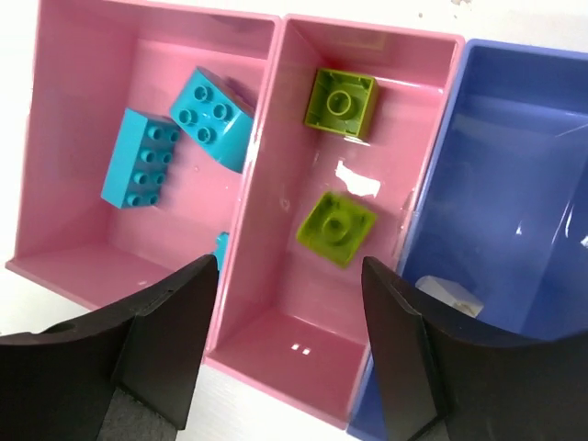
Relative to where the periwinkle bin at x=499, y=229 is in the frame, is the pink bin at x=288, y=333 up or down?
Down
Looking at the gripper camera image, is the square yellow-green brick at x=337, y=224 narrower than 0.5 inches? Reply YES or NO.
NO
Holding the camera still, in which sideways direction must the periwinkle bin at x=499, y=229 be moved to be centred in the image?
Left
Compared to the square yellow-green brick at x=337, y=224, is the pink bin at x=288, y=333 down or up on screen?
Down
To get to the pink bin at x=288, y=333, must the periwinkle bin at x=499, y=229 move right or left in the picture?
Left
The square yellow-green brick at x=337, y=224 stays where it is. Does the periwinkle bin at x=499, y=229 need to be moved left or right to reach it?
Left
